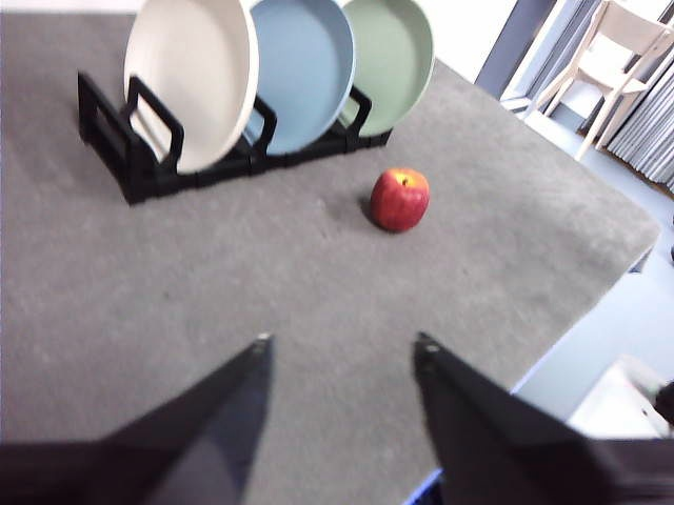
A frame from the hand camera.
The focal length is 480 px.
Input: Looking at this photo, what's the depth of pixel <313, 328>, in millimeters? Number only.
Output: 456
Input: Is distance camera to pixel <214, 97> smaller than 1200 mm?
Output: Yes.
Input: How far is pixel <276, 123> from where the picture was taken, in millimeters? Number only.
Output: 569
Input: I'd like to know which is nearer the camera: pixel <207, 82> or pixel <211, 406>.
Output: pixel <211, 406>
Input: Given pixel <251, 47> and pixel <611, 277>, return the one farther from the camera.
Output: pixel <611, 277>
